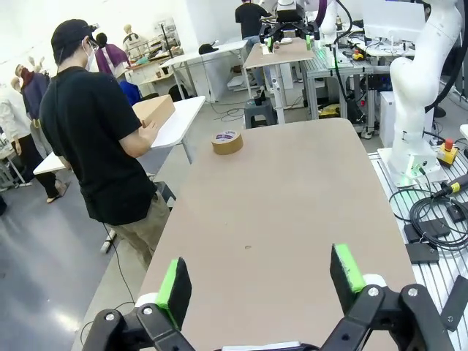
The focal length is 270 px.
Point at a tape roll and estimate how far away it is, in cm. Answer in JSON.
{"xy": [228, 142], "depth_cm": 89.4}
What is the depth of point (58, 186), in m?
2.676
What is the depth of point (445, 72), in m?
2.021
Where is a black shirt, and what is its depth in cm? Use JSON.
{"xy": [86, 115], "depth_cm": 70.5}
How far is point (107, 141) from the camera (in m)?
0.780
